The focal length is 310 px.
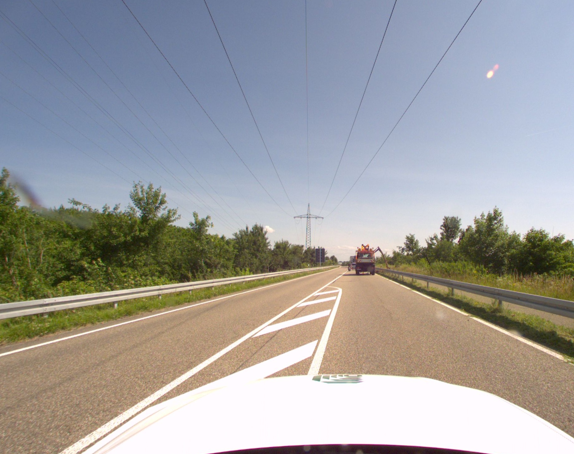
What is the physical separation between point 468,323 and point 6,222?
16.4 m

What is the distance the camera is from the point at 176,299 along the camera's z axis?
1200 centimetres

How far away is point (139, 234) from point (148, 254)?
5.04 ft

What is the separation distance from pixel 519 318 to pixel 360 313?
4.05 metres

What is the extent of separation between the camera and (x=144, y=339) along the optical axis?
6.59 metres

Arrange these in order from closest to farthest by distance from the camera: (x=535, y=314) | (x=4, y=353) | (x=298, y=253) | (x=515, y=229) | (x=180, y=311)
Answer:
(x=4, y=353)
(x=535, y=314)
(x=180, y=311)
(x=515, y=229)
(x=298, y=253)

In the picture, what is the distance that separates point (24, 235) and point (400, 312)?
16.7m

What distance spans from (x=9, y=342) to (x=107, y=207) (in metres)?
12.0

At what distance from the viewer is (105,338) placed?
22.4 ft

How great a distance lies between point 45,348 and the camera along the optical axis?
6.21 m

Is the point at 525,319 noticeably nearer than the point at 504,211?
Yes

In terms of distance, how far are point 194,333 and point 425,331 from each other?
504cm

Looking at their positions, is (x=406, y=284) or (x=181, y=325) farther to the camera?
(x=406, y=284)

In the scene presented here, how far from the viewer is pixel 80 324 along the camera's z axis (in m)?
8.20

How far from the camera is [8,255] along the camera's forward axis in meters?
13.9

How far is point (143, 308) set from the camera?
10.4 meters

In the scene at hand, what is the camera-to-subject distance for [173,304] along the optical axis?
38.2 feet

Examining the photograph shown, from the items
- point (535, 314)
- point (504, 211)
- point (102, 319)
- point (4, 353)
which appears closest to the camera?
point (4, 353)

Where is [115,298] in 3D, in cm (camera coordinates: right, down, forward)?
(-495, 213, 971)

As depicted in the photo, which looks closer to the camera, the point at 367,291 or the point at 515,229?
the point at 367,291

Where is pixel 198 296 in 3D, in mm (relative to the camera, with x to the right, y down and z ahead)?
(-3603, 2937, 13379)

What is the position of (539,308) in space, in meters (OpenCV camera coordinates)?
(5.39, 1.68, 5.62)

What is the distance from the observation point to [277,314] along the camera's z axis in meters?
8.93
